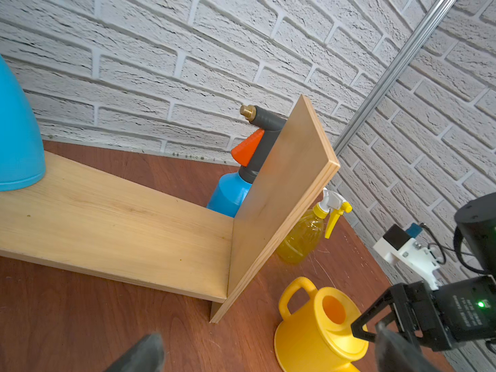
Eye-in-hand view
**Question:** Left or right: which way must the jaws travel to line up with the blue pump sprayer at (232, 193)?
**Answer:** To center on the blue pump sprayer at (232, 193), the arm must translate left.

**Question:** The blue pump sprayer at (232, 193) — how far ahead of the fingertips along the approach axis?
**Answer:** In the gripper's forward direction, the gap from the tips to the blue pump sprayer at (232, 193) measures 32.0 cm.

**Question:** Question for the scene: gripper goes 60 cm ahead in its facing direction — is the translucent yellow spray bottle at (302, 235) still beyond it?
**Answer:** Nope.

**Question:** Estimate the left/right move needed to align the gripper with the translucent yellow spray bottle at (302, 235).
**Answer:** Laterally, the translucent yellow spray bottle at (302, 235) lies away from the gripper tips by 6.5 cm right.

